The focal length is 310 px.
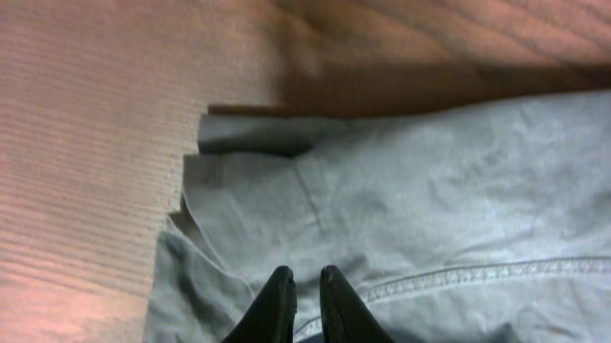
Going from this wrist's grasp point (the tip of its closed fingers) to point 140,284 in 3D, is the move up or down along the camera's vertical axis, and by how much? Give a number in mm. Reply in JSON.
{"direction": "down", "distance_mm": 38}

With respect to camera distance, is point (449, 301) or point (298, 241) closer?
point (298, 241)

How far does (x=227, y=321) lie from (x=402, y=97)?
16.3 cm

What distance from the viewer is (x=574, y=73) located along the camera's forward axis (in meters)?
0.17

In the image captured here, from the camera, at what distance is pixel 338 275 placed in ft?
0.27

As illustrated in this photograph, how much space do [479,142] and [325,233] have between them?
0.10 metres

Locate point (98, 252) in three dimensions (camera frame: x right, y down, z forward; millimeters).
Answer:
(-128, 49, 188)

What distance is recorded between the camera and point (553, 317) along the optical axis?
20.3cm

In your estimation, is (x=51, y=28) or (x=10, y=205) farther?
(x=10, y=205)

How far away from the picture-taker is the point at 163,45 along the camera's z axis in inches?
6.17

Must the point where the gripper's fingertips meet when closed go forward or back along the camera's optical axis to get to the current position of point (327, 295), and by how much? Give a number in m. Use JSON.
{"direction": "back", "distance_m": 0.019}

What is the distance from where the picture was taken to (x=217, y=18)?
15.4 centimetres

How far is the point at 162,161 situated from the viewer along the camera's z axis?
6.85 inches

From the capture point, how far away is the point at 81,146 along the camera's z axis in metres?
0.17

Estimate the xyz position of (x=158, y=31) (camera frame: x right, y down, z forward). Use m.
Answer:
(-0.075, -0.071, 0.155)

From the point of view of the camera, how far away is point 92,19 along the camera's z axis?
0.15m

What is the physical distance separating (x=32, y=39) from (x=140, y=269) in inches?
5.40

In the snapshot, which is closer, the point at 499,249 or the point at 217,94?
the point at 217,94

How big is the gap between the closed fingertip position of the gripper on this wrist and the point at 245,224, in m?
0.07

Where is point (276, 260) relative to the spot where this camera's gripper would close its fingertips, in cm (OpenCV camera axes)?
(-1.6, 1.5, 7.5)

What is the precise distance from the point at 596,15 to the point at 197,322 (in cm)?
27.4

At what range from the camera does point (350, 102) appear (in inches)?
6.65

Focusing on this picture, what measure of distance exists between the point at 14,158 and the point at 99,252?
69 mm

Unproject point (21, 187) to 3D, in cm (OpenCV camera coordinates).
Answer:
(-16.3, 0.9, 17.5)

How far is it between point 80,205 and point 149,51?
9.9 centimetres
